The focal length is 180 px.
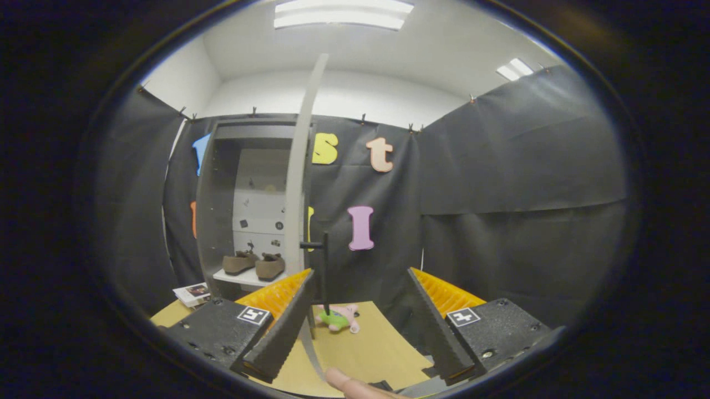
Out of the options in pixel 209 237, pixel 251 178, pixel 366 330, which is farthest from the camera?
pixel 251 178

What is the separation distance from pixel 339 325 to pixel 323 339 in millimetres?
113

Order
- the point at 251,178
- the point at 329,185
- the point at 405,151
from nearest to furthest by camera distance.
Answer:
the point at 251,178 < the point at 329,185 < the point at 405,151

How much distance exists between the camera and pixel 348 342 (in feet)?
1.762

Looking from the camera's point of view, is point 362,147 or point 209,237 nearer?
point 209,237

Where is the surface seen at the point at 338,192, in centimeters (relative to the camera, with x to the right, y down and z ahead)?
(-14.0, -10.4, 111.1)

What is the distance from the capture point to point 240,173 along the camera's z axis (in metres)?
0.719

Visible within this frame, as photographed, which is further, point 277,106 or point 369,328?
point 277,106

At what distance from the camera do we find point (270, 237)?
2.432ft

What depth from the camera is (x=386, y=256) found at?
117.8 centimetres

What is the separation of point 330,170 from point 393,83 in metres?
1.535

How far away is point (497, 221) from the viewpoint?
68.3cm

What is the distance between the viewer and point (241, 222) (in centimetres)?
70.3

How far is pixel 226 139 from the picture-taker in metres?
0.485

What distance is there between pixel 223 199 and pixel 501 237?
123.1 centimetres

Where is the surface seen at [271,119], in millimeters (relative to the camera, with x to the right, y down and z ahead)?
(-314, -351, 516)

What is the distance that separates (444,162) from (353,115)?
0.784m

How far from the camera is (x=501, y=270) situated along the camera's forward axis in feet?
2.022

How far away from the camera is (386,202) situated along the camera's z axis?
120.1 centimetres

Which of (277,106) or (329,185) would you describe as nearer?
(329,185)

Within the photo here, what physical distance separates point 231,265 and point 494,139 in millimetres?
1295

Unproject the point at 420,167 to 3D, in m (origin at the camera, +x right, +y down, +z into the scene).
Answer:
(0.449, -0.341, 1.284)

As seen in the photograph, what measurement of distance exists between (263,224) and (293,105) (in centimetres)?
133.4
